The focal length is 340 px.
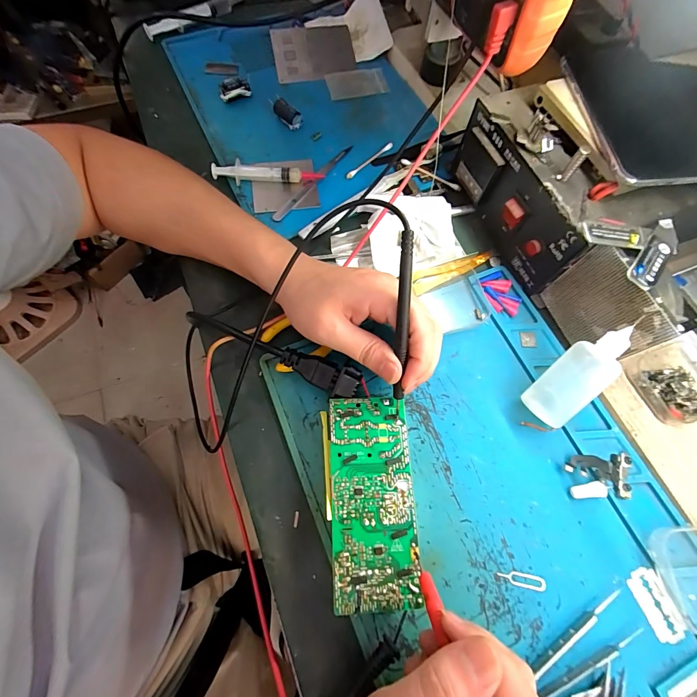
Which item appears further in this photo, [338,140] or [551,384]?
[338,140]

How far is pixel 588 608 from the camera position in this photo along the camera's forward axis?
0.235 metres

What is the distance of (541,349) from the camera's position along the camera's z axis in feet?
1.000

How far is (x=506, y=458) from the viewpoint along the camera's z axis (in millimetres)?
271

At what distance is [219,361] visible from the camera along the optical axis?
29.3 cm

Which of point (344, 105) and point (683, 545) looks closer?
point (683, 545)

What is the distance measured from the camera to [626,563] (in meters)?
0.247

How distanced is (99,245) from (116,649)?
1165mm

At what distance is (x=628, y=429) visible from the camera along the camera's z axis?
0.946 feet

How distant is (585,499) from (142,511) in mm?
392

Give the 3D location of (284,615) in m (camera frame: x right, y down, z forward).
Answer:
(-0.042, 0.177, 0.228)

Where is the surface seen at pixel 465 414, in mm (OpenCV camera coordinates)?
(97, 54, 283)

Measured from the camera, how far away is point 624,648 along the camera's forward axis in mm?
225

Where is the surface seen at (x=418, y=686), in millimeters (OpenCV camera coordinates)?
(31, 149, 151)

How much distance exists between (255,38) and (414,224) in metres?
0.364

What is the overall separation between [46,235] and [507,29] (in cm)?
34.7

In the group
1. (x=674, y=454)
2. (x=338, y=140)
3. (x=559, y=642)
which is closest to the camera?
(x=559, y=642)

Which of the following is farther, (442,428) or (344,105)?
(344,105)

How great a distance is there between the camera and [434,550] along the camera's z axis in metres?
0.246

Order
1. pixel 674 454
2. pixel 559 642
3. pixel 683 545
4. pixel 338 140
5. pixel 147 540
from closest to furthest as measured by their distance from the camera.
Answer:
1. pixel 559 642
2. pixel 683 545
3. pixel 674 454
4. pixel 147 540
5. pixel 338 140

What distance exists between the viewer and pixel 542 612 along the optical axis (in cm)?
23.4

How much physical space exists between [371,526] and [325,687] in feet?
0.331

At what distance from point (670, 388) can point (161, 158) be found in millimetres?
475
